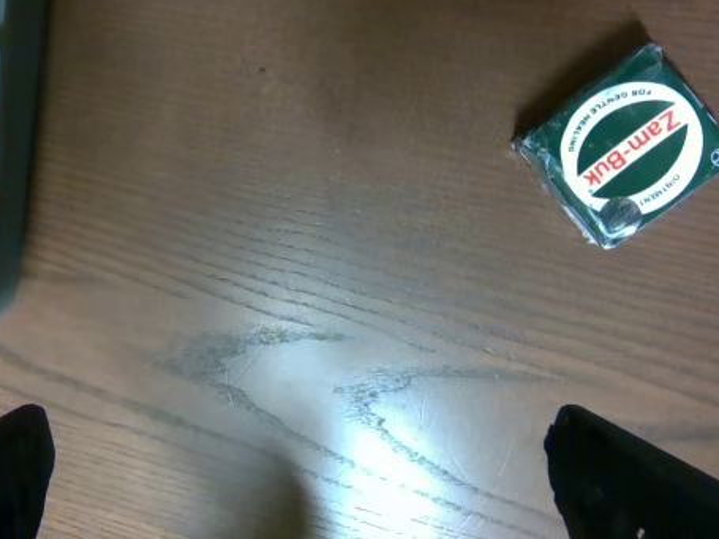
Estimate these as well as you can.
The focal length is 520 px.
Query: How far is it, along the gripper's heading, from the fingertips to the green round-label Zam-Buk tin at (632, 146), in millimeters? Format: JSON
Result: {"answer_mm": 143}
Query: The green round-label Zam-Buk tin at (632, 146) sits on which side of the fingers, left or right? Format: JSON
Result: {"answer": "right"}
